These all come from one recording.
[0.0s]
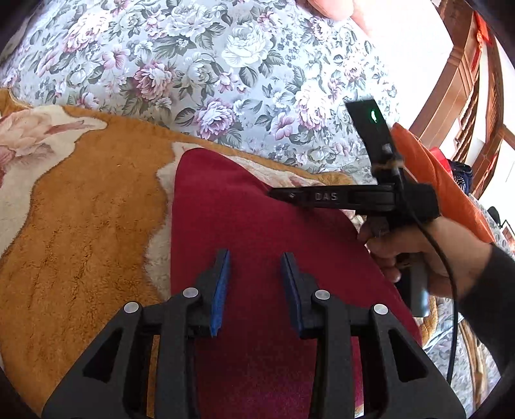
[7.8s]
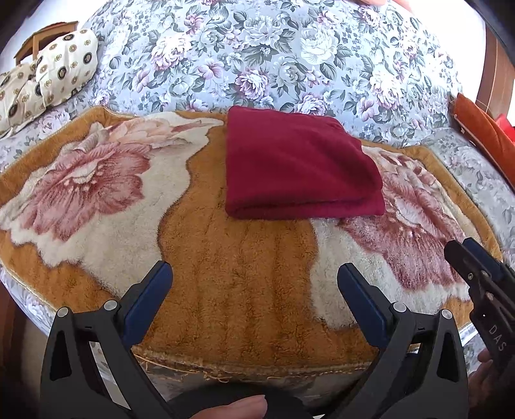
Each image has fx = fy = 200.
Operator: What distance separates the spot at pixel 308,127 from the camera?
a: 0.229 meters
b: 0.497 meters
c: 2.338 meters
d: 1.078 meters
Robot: a
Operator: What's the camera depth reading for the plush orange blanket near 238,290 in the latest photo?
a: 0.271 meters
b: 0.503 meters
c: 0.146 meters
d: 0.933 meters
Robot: c
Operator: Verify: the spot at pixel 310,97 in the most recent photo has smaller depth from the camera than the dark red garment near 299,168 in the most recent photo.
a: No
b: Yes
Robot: a
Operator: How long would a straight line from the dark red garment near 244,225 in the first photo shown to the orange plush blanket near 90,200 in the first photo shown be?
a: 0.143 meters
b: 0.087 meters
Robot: a
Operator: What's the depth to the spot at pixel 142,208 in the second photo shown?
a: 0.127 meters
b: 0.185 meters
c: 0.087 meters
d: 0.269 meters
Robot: b
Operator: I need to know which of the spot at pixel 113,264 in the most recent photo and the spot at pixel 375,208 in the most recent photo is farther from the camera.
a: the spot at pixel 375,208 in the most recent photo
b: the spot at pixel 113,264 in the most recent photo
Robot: a
